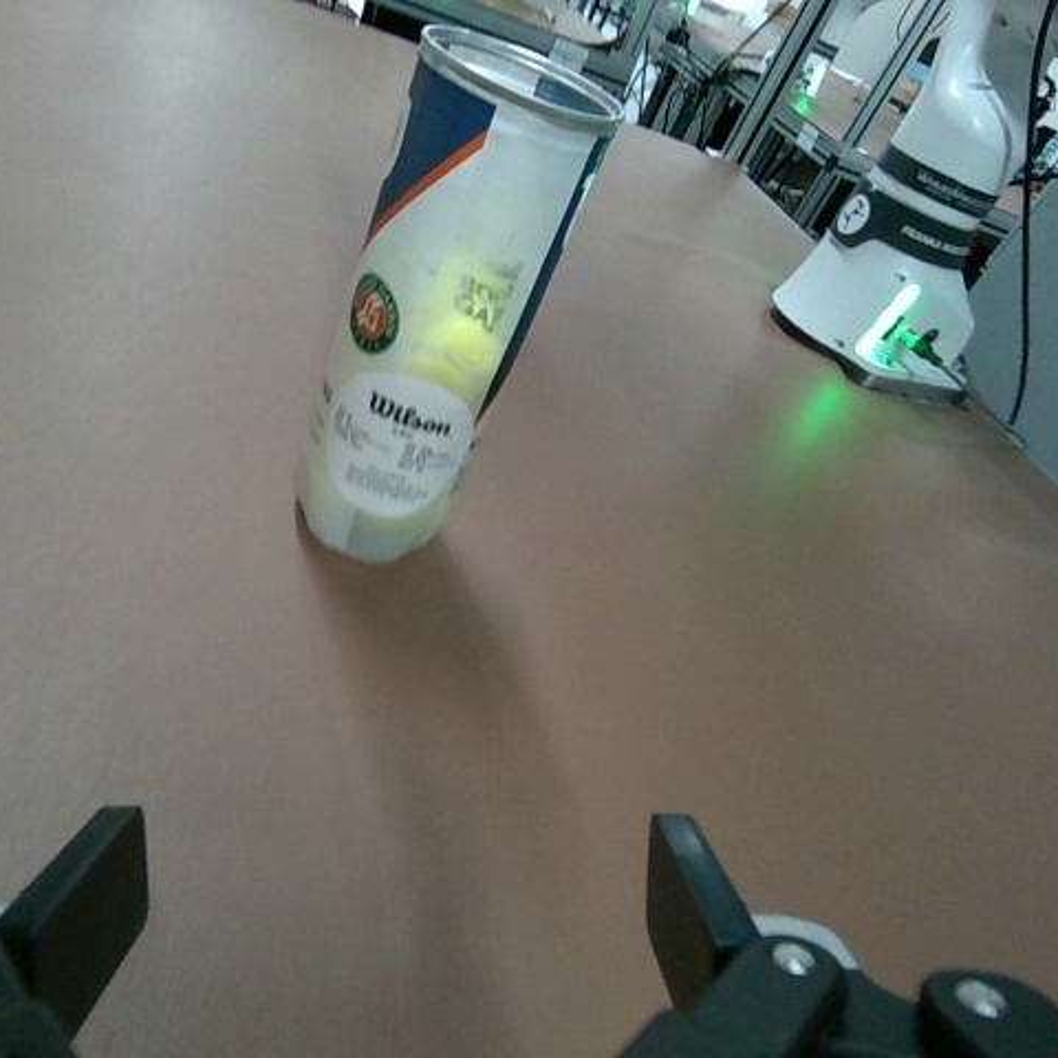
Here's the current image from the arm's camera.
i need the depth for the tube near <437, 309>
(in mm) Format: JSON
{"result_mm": 313}
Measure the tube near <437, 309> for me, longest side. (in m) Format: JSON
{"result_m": 0.214}
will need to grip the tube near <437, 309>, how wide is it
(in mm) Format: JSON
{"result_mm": 68}
